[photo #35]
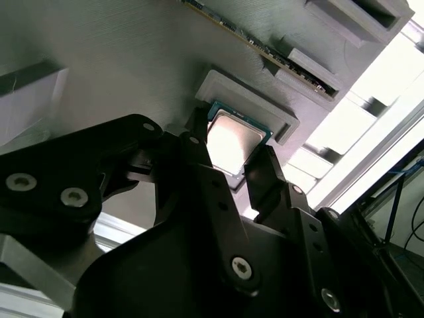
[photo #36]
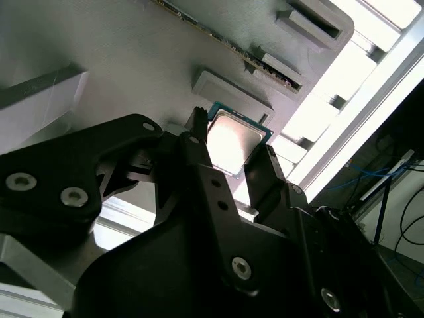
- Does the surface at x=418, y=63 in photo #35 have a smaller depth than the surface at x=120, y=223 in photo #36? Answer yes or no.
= Yes.
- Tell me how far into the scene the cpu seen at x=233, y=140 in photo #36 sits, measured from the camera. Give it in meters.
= 0.153
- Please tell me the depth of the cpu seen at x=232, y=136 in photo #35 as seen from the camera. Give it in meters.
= 0.148
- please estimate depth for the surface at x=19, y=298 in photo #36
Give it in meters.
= 0.307
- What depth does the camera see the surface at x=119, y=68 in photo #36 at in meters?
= 0.178
